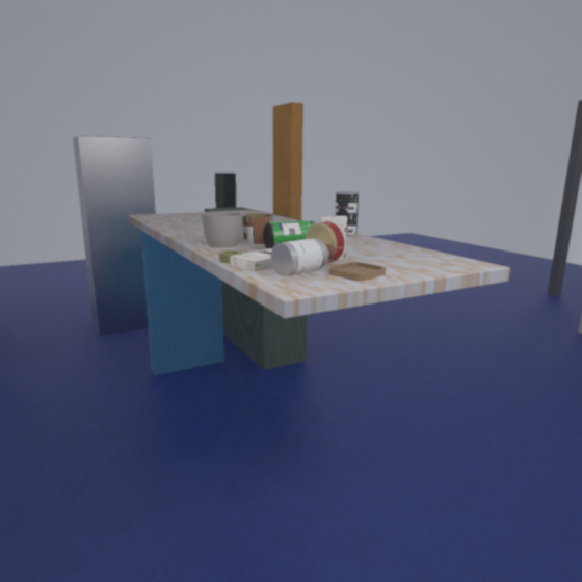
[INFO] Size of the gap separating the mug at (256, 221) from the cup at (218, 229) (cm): 1.1 centimeters
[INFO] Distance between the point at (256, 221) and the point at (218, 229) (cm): 10.8 centimeters
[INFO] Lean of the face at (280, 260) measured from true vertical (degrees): 0°
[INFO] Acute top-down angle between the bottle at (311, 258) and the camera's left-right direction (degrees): 42°
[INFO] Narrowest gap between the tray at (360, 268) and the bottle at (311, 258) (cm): 1.2 centimeters
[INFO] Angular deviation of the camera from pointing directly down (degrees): 75°
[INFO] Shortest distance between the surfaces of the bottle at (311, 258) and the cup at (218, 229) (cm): 26.4 centimeters
